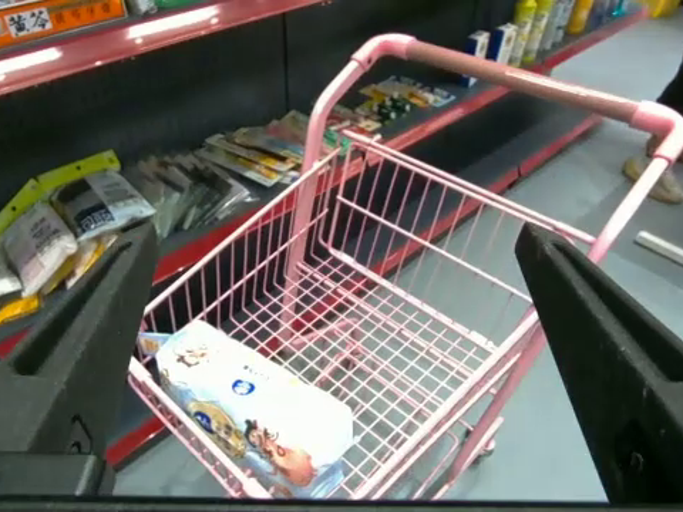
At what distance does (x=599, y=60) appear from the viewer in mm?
2720

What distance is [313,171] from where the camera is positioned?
69.4cm

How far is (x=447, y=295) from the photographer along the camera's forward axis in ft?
5.089

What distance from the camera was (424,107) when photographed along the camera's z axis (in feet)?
4.314

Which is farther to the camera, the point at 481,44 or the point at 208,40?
the point at 481,44

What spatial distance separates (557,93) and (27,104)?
0.919 m

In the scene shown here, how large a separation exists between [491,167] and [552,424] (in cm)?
92.9

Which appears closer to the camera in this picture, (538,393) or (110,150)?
(110,150)

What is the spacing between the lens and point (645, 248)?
1640 mm

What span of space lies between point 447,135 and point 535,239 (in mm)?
1501

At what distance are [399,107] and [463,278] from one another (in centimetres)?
62.0

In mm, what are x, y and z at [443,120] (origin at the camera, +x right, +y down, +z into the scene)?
(278, -374, 1301)

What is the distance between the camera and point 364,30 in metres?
1.321

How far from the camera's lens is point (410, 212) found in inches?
63.07

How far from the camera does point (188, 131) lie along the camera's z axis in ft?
3.641

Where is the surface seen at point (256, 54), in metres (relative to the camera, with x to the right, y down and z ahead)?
(-0.211, -0.501, 1.132)

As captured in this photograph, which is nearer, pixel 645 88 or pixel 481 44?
pixel 481 44

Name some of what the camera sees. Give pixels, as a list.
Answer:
- cart [487,86]
